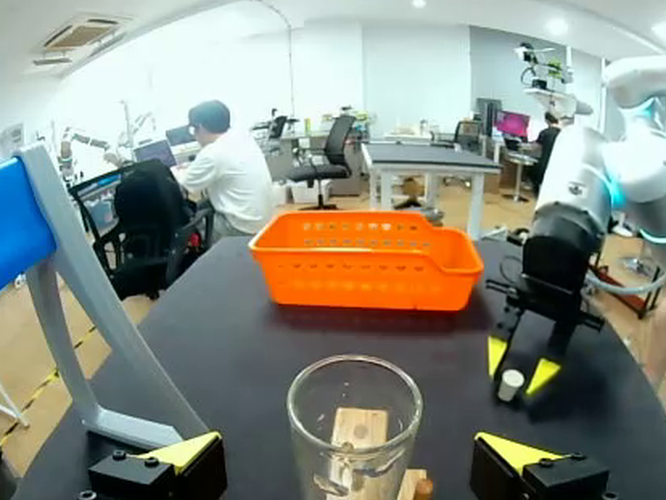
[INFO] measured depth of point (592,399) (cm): 26
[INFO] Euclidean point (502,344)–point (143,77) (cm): 688
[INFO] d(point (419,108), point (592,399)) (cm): 512
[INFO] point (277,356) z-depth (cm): 36
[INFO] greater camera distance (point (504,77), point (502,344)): point (504,77)
